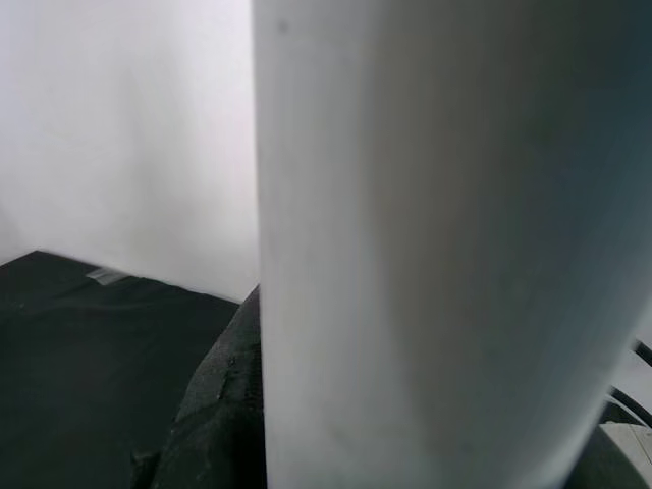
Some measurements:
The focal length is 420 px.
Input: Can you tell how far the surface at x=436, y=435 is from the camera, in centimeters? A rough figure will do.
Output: ~6 cm
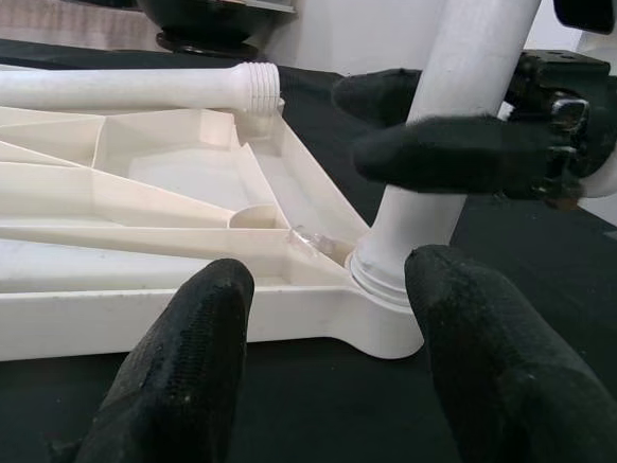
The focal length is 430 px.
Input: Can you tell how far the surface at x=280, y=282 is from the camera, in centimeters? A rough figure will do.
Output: ~24 cm
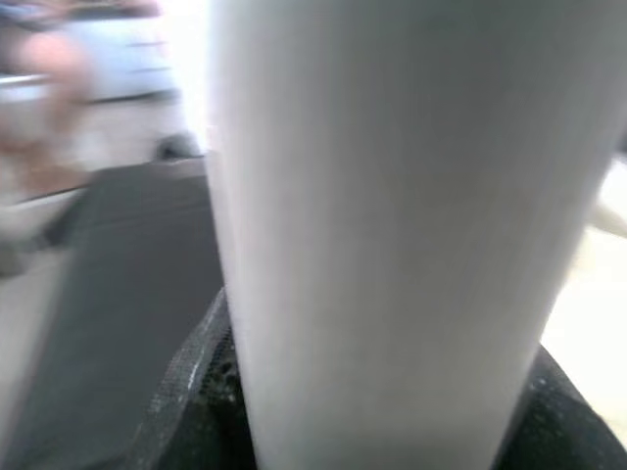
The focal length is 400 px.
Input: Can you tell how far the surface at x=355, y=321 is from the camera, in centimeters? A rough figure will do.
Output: ~5 cm
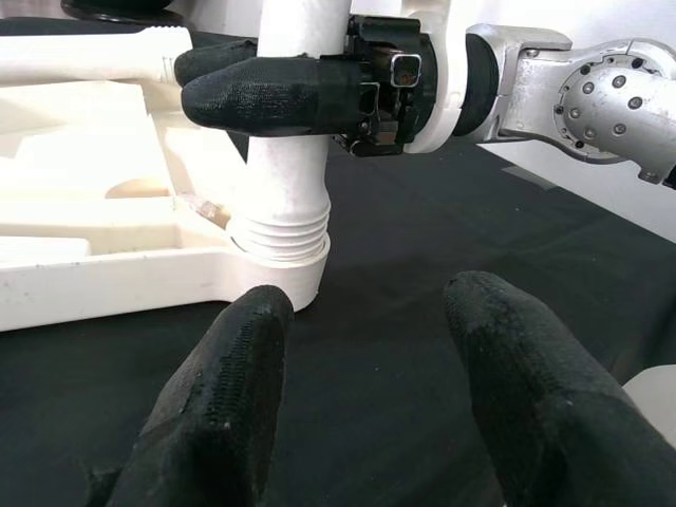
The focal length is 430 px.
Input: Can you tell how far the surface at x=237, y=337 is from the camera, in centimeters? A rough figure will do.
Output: ~7 cm
